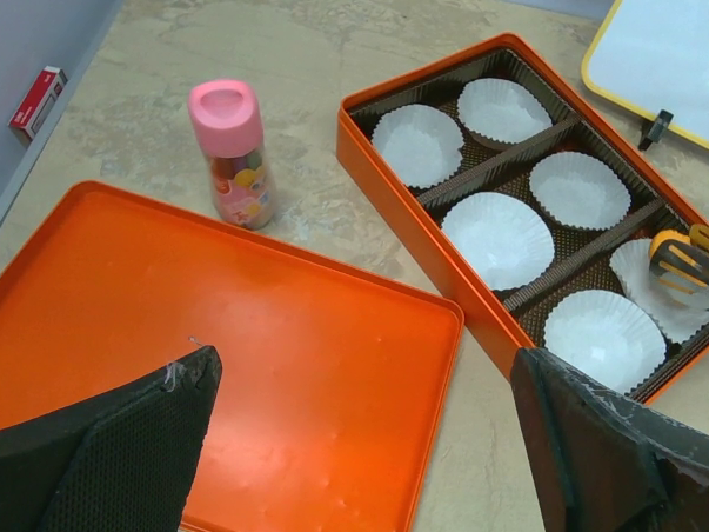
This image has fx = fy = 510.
If the orange box @ (505, 316) and the pink-capped bottle @ (225, 114) were moved into a crowded drawer, which would need the larger clear patch, the pink-capped bottle @ (225, 114) or the orange box @ (505, 316)?
A) the pink-capped bottle B) the orange box
Answer:
B) the orange box
Would it be a mistake to say the pink-capped bottle @ (225, 114) is bigger than the orange box @ (505, 316)?
A) yes B) no
Answer:
A) yes
